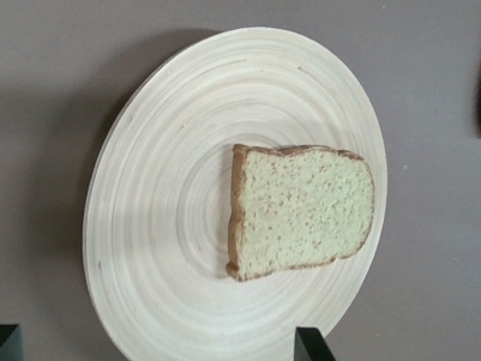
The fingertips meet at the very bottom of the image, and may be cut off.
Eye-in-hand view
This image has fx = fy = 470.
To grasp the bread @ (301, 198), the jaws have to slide right.
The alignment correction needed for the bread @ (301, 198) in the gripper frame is 11.1 cm right and 2.3 cm up.
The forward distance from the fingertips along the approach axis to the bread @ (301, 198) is 25.1 cm.
